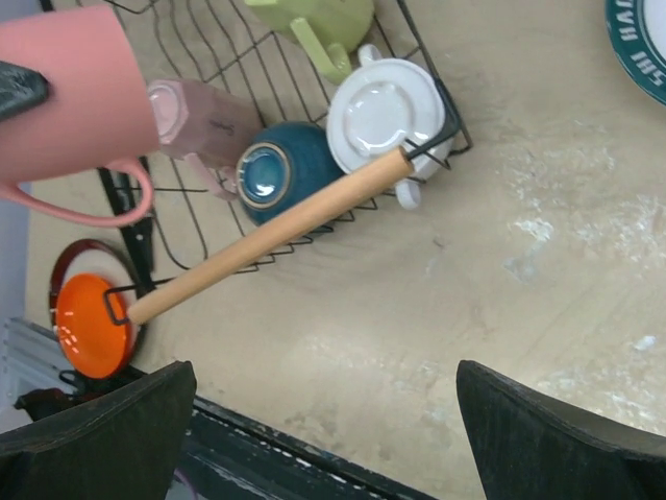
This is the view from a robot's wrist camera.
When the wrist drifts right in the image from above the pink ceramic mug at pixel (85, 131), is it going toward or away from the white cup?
Toward.

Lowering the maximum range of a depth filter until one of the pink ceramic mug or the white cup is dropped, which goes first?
The white cup.

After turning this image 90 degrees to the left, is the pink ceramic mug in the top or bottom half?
Bottom.

